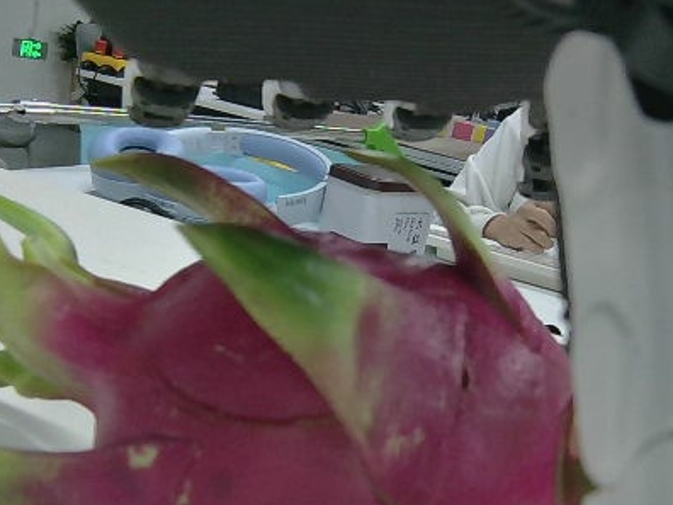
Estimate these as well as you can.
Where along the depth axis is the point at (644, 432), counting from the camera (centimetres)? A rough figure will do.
7 centimetres from the camera.
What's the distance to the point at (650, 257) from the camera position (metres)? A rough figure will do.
Approximately 0.07 metres.
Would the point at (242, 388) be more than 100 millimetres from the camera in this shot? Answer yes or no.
yes
